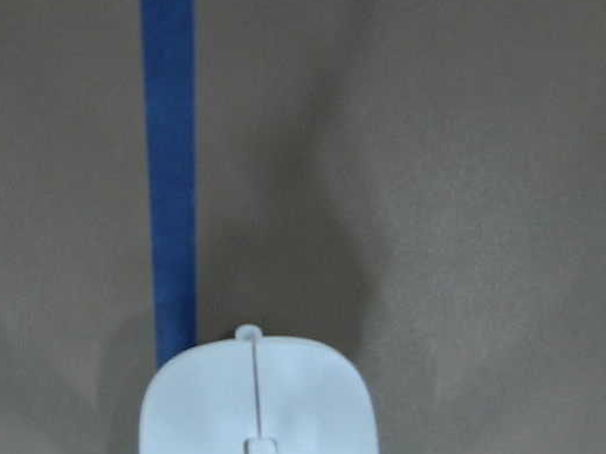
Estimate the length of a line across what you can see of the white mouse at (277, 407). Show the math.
Physical span ≈ 5.2 cm
Edge pixels: (142, 407), (371, 407)
Apparent span = 371 - 142 = 229 px
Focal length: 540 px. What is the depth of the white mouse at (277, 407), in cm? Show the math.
Distance = focal length * physical span / apparent span = 540 * 5.2 / 229 = 12.3 cm
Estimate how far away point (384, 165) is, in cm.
11.7
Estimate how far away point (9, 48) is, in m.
0.102
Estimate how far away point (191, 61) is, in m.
0.105
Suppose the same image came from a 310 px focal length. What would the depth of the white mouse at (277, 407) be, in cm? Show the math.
Distance = focal length * physical span / apparent span = 310 * 5.2 / 229 = 7.0 cm
